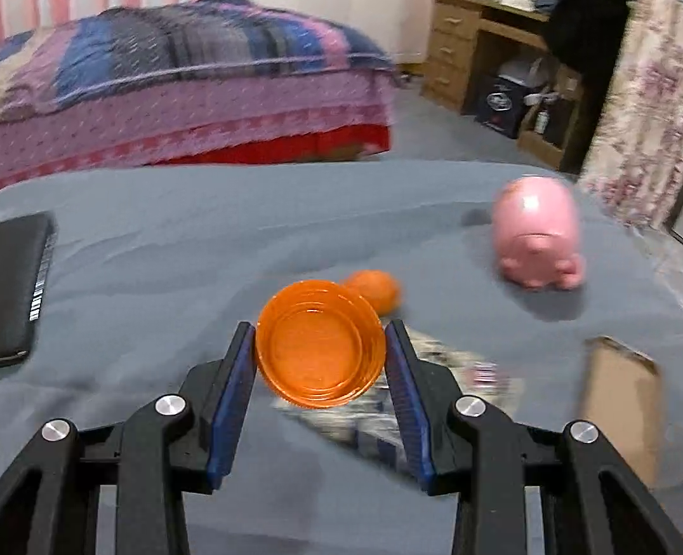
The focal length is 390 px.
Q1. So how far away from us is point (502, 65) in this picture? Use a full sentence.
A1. Along the camera's viewing axis, point (502, 65) is 202 cm out.

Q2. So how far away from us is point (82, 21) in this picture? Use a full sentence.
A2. Along the camera's viewing axis, point (82, 21) is 153 cm out.

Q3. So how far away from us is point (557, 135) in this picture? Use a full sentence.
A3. Along the camera's viewing axis, point (557, 135) is 174 cm out.

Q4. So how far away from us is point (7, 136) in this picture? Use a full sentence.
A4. Along the camera's viewing axis, point (7, 136) is 67 cm out.

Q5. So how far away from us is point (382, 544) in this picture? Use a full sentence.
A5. Along the camera's viewing axis, point (382, 544) is 16 cm out.

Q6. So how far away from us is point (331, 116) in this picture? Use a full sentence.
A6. Along the camera's viewing axis, point (331, 116) is 116 cm out.

